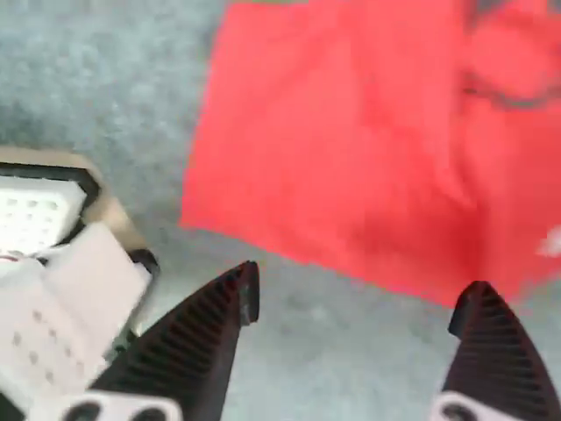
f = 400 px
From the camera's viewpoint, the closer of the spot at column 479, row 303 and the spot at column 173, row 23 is the spot at column 479, row 303.
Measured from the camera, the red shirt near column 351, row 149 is 19 cm away.
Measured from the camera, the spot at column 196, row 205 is 21 cm away.
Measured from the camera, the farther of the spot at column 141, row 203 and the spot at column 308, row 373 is the spot at column 308, row 373.
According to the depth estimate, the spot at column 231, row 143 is 19 cm from the camera.
